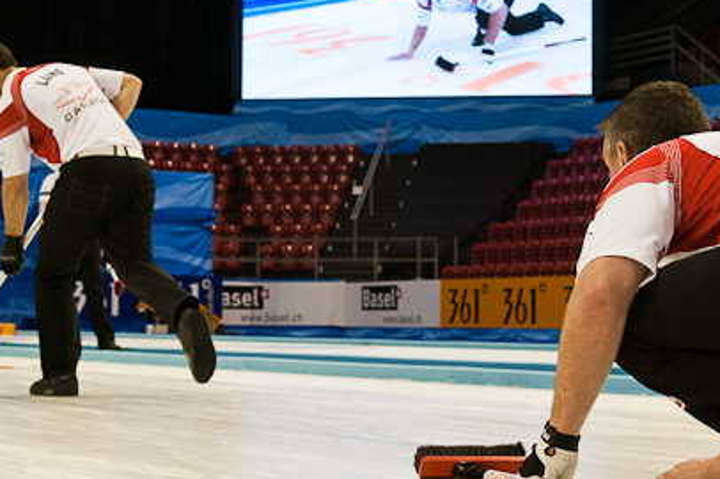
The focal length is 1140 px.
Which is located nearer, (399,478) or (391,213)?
(399,478)

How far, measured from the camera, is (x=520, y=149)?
1800cm

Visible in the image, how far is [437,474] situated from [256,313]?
43.9ft

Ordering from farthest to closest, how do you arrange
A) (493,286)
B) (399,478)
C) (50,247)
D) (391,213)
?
(391,213), (493,286), (50,247), (399,478)

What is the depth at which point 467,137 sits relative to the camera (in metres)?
18.7

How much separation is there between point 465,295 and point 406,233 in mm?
3034

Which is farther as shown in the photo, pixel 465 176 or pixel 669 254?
pixel 465 176

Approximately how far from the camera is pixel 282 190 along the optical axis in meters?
18.3

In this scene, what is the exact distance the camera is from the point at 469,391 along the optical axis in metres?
5.11

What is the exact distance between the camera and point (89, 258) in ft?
28.7

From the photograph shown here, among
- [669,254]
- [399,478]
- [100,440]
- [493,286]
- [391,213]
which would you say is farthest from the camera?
[391,213]

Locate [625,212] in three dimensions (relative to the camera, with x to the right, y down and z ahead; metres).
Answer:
(0.39, -0.04, 1.70)

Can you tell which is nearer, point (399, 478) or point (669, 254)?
point (669, 254)

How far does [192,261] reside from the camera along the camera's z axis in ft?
47.5

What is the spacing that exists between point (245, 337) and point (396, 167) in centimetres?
611

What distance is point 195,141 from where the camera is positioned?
1930 cm

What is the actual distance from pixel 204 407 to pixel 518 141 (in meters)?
15.0

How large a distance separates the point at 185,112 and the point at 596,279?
18.2 m

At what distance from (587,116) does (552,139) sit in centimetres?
67

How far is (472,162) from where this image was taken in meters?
18.2

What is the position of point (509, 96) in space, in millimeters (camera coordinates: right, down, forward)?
(2406, -2296, 18391)

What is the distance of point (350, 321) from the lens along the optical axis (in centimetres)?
1497

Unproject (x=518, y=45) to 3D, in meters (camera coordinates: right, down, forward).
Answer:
(2.55, -3.12, 18.38)
